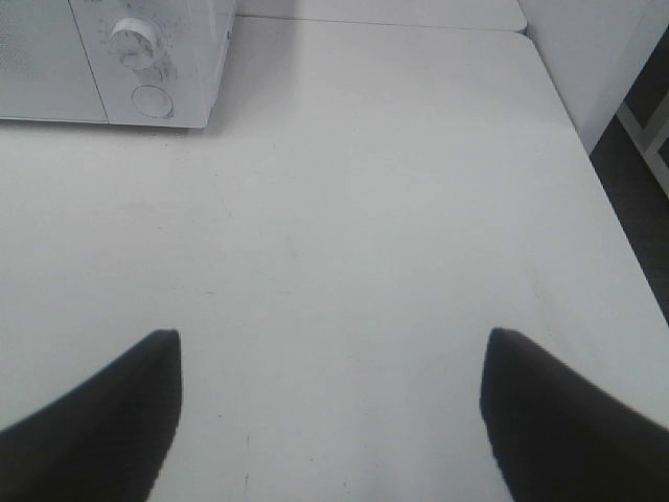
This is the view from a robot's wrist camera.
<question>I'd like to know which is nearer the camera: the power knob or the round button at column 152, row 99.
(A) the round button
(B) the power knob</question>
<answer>B</answer>
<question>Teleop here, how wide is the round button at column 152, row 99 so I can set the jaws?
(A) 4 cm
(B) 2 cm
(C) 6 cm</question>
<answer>A</answer>
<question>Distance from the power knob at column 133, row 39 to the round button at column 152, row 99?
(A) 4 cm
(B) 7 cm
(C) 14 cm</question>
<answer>B</answer>
